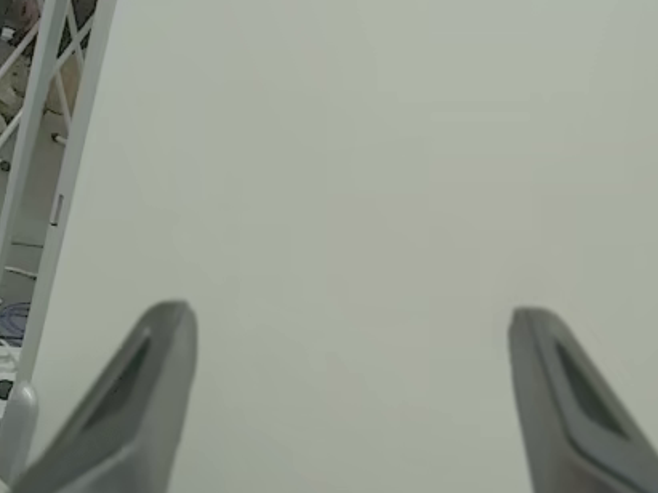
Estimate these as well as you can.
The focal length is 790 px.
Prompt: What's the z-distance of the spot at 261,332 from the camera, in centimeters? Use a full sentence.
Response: Looking through the camera, the spot at 261,332 is about 65 cm away.

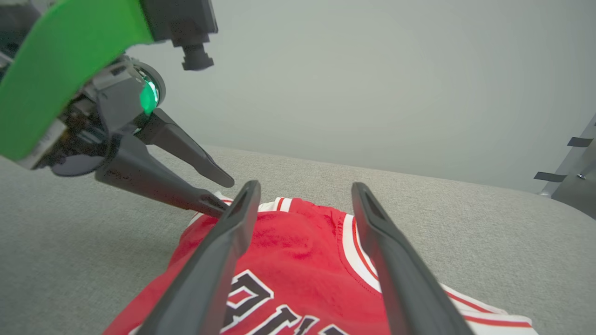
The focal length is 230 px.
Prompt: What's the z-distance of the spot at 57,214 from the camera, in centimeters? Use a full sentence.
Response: Looking through the camera, the spot at 57,214 is about 24 cm away.

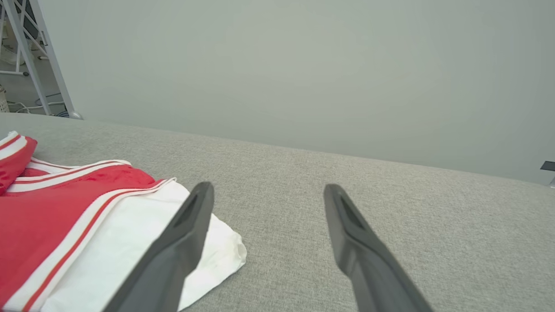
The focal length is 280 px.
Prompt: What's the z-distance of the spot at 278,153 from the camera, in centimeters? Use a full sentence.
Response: Looking through the camera, the spot at 278,153 is about 39 cm away.

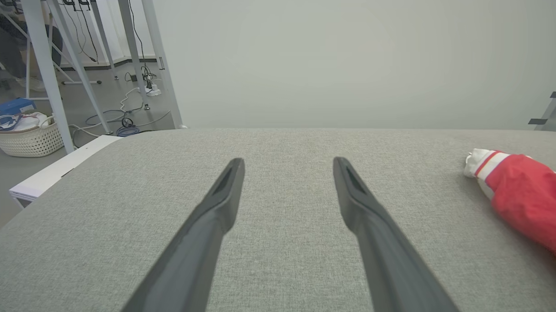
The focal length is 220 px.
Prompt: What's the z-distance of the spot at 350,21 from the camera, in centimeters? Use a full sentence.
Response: Looking through the camera, the spot at 350,21 is about 54 cm away.

